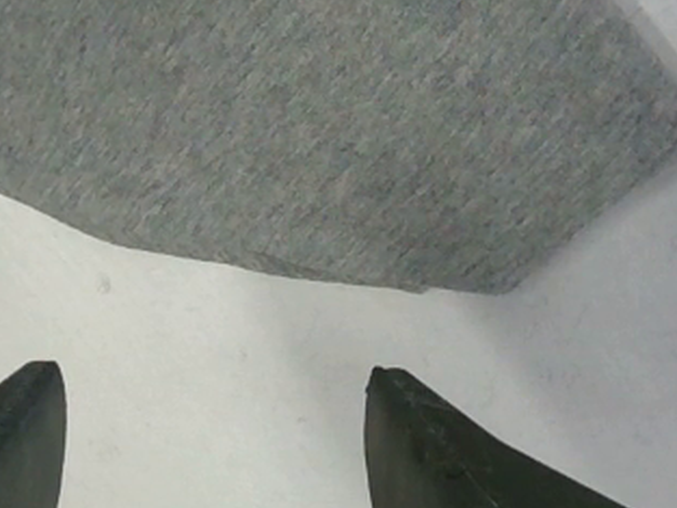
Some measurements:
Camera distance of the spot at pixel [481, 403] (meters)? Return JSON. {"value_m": 0.230}
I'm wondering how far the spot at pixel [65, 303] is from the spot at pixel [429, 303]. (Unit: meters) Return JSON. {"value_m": 0.103}
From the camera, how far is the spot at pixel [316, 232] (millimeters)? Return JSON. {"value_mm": 224}
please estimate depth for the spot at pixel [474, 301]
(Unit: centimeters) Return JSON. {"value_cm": 21.9}
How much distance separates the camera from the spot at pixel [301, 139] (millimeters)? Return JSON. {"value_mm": 215}
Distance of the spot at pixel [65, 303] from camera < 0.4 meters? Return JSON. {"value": true}
